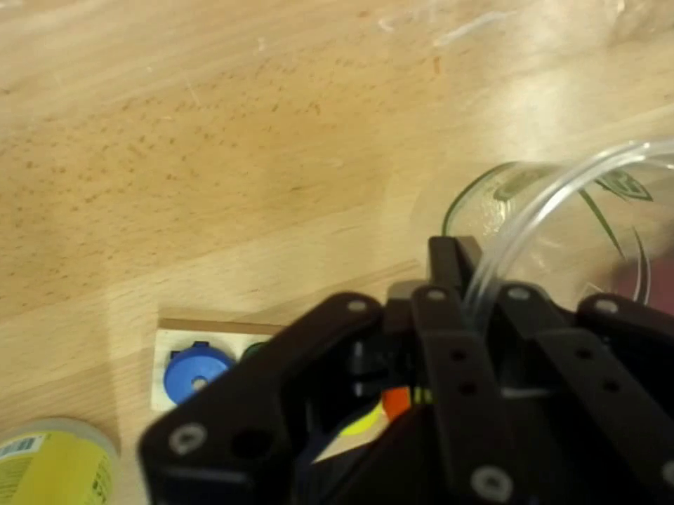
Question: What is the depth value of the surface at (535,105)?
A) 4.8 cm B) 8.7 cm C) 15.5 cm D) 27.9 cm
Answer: D

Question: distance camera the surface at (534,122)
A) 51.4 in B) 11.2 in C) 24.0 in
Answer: B

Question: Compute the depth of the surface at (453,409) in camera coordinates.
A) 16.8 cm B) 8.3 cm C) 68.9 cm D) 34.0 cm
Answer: B

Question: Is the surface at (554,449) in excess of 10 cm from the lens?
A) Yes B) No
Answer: B

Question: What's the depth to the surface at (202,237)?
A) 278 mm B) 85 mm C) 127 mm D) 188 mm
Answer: A

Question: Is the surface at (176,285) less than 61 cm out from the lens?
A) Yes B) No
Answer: A

